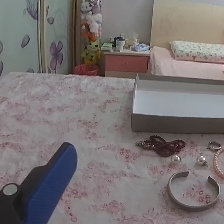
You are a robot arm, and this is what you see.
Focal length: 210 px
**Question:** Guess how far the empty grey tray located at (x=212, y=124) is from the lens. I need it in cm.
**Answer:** Looks like 33.2 centimetres.

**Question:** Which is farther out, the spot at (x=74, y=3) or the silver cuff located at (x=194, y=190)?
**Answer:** The farther one is the spot at (x=74, y=3).

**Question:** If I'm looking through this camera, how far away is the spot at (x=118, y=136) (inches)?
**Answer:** Maybe 13.8 inches.

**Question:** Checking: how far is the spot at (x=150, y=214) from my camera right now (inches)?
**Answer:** It's about 8.5 inches away.

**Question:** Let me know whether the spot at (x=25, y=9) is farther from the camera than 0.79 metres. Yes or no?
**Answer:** yes

